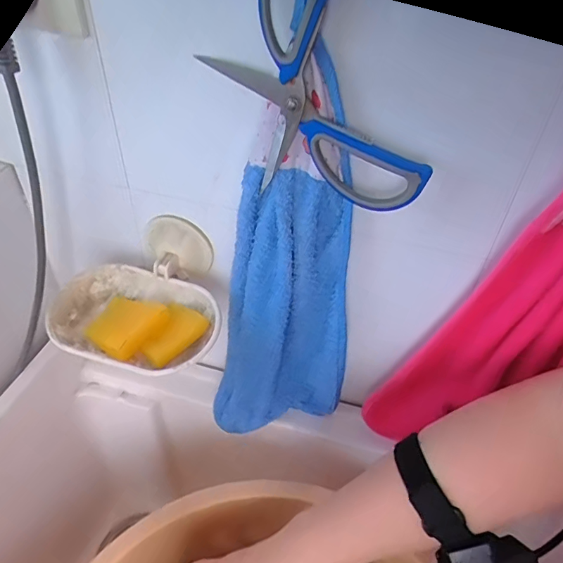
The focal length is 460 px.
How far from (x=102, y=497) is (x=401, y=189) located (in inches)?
23.63

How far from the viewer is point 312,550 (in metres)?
0.332

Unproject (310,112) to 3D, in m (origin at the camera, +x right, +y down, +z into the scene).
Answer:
(0.019, -0.108, 0.293)

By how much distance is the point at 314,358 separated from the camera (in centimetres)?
45.1

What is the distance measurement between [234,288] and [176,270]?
0.194 ft

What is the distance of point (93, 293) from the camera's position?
1.353ft

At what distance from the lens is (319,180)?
1.060 feet

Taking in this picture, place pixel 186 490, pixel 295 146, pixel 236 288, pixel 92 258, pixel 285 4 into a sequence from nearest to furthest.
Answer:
pixel 285 4 < pixel 295 146 < pixel 236 288 < pixel 92 258 < pixel 186 490

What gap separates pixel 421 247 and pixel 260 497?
0.895ft

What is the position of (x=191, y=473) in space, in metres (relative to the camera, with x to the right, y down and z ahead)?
(-0.118, 0.253, 0.605)

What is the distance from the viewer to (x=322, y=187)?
326 mm

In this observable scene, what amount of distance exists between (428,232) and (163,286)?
0.230m

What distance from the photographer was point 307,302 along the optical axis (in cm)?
40.8

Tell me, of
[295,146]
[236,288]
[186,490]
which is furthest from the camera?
[186,490]

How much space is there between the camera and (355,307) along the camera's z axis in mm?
497

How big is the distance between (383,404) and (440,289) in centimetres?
12.4

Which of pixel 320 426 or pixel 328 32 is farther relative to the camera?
pixel 320 426

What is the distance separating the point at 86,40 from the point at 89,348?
0.230 m

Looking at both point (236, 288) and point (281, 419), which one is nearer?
point (236, 288)

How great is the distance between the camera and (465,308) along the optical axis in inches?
14.02

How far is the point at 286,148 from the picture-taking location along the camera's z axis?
0.311 metres

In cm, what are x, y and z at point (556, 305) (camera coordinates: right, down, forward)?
(19.6, 1.7, 32.9)
